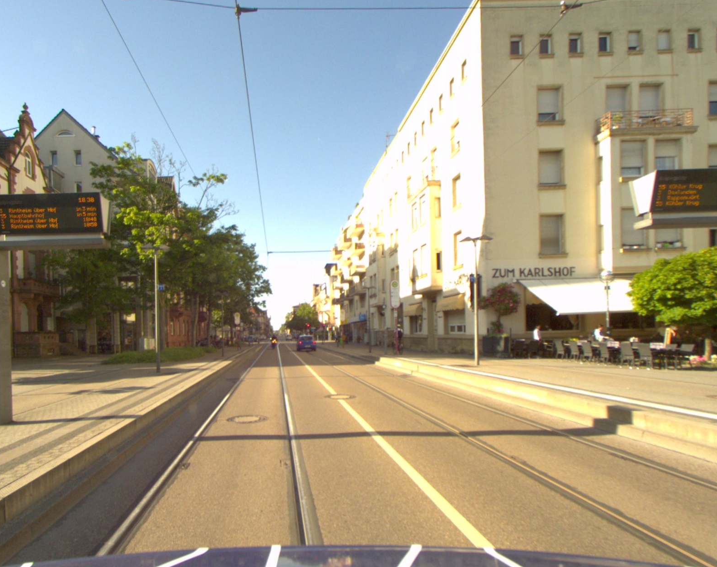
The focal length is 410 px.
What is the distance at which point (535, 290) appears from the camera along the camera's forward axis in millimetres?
22282

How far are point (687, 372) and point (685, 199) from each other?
11336 millimetres

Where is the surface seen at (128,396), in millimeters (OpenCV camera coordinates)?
(-5449, 2636, 8726)

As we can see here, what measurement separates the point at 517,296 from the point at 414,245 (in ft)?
35.2

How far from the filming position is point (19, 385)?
1206cm

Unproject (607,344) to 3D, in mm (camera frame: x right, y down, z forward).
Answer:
(10165, 2711, 19732)

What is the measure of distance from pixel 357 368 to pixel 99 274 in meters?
22.2

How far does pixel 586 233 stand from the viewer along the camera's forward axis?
24337 millimetres

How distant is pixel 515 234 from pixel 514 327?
15.6 feet

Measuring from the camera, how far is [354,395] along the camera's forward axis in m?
10.9

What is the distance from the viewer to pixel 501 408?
29.9 feet

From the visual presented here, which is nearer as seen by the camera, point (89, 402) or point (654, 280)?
point (89, 402)

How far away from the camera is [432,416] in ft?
27.3

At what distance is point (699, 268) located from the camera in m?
17.3

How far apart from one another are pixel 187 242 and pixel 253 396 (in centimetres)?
1382

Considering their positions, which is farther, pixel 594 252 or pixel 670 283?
pixel 594 252

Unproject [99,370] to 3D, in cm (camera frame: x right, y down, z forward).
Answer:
(-1203, 391, 1703)

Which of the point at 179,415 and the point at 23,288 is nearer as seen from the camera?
the point at 179,415

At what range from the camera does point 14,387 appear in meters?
11.5

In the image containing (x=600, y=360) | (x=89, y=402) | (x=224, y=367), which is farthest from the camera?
(x=600, y=360)

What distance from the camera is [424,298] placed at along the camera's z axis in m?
31.9

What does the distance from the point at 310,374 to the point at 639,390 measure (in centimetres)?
984

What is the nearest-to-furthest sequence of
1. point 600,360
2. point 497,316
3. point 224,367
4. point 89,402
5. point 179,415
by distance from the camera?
point 179,415, point 89,402, point 224,367, point 600,360, point 497,316
